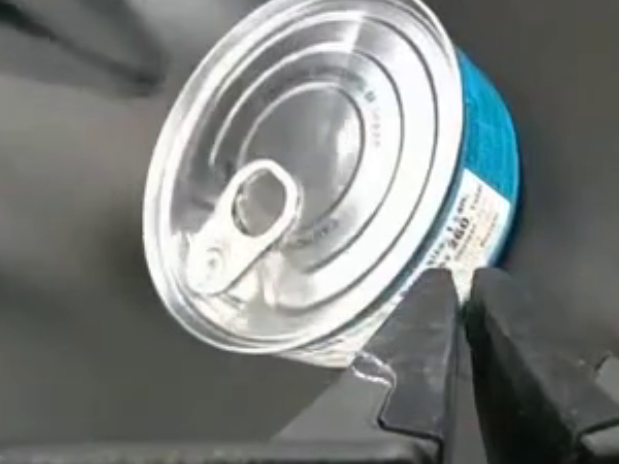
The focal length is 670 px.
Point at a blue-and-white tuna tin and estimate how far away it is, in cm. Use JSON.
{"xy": [333, 180], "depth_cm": 13.7}
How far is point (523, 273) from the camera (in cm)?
14.7
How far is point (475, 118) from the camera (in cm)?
13.3
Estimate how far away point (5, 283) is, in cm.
25.5
